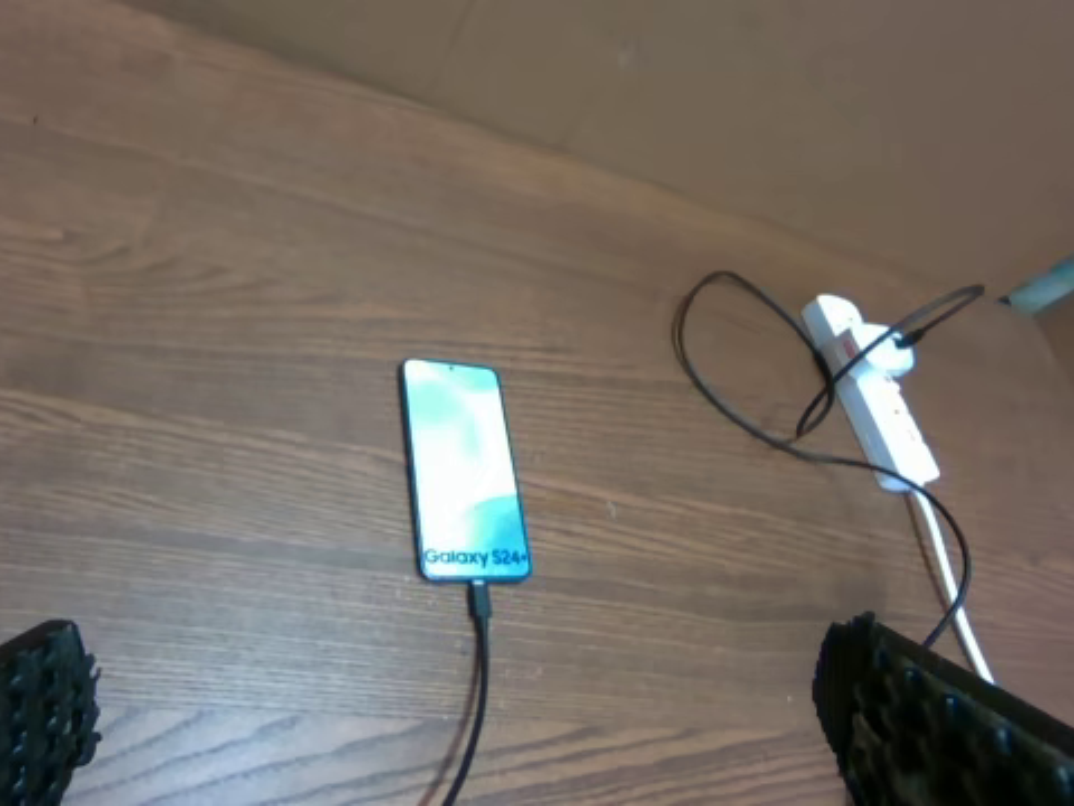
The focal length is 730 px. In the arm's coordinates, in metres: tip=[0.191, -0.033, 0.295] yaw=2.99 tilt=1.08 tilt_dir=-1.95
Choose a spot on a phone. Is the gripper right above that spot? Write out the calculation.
Phone: at (470, 533)
Going straight down, the gripper lands: below the image
Gap right in the image: about 0.150 m
Gap up in the image: about 0.157 m
Image right, in the arm's axes = (cos(yaw), sin(yaw)) = (cos(2.99), sin(2.99)) = (-0.989, 0.151)
Image up, in the arm's axes = (-sin(yaw), cos(yaw)) = (-0.151, -0.989)
Move = gap right * image right + gap up * image up = 0.150 * (-0.989, 0.151) + 0.157 * (-0.151, -0.989) = (-0.172, -0.133) m
Target = tip + move = (0.191, -0.033) + (-0.172, -0.133) = (0.019, -0.166) m
Length of the move = sqrt((-0.172)^2 + (-0.133)^2) = 0.217 m
Lined up (within 0.02 m)? 0.217 >= 0.02, so no
